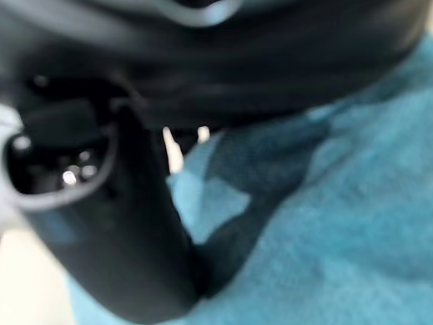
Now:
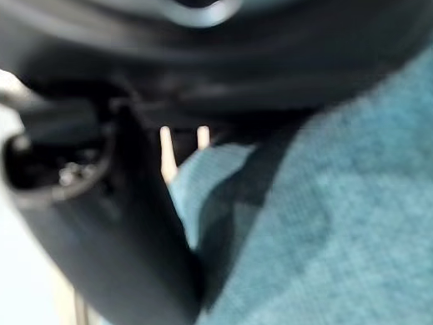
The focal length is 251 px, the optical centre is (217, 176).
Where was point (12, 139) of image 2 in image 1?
on the gripper
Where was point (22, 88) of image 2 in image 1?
moved
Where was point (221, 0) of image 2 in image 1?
moved
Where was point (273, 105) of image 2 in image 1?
on the gripper
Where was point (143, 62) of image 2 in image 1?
on the gripper
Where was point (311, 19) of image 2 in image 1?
on the gripper
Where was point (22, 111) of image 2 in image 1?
on the gripper
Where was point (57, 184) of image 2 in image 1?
on the gripper
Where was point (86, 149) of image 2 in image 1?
on the gripper
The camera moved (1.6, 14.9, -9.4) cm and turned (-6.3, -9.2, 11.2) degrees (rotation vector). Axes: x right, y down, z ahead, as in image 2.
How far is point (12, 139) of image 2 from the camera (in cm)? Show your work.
In image 1: it moves with the camera, so can't triangulate
Depth by eye: about 6.3 cm
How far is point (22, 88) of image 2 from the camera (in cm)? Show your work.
In image 1: it moved, so can't triangulate
Depth by eye: about 5.5 cm
